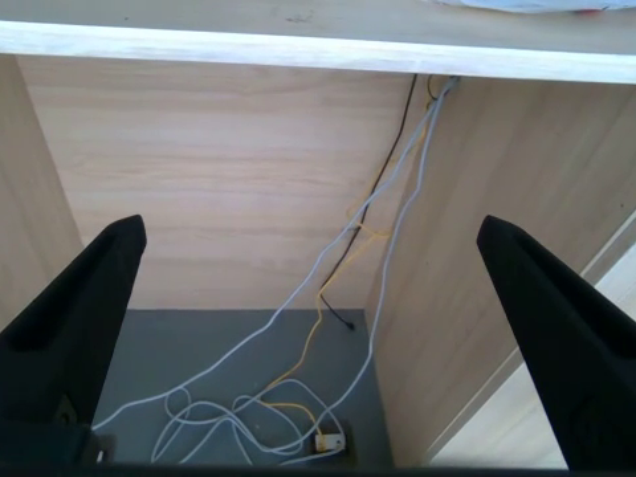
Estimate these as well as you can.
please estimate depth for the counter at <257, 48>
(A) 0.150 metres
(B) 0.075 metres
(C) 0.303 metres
C
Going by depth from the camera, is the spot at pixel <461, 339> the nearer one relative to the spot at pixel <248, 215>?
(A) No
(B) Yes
B
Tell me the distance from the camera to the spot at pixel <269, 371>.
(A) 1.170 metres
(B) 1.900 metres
A
